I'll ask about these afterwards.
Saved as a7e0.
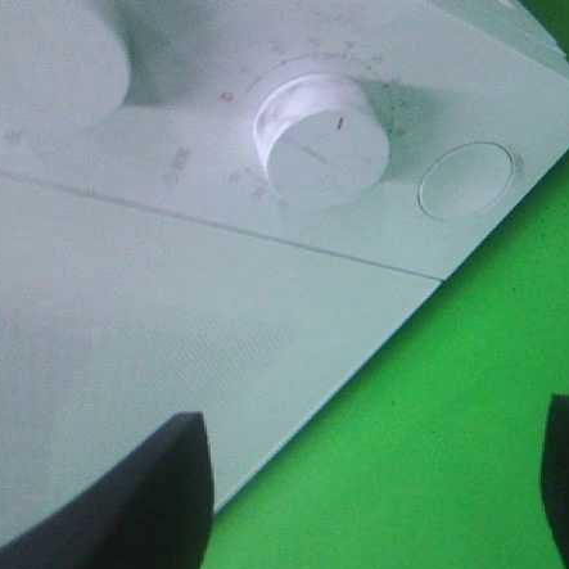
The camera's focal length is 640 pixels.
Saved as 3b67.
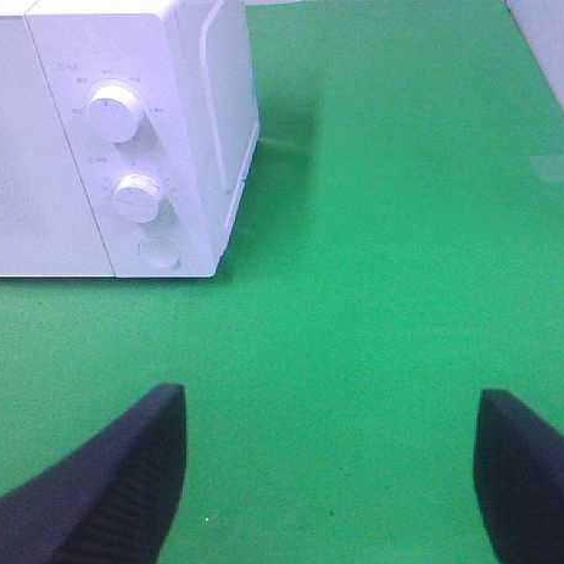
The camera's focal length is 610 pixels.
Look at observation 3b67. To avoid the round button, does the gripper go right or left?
Right
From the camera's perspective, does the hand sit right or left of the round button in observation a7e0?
Left
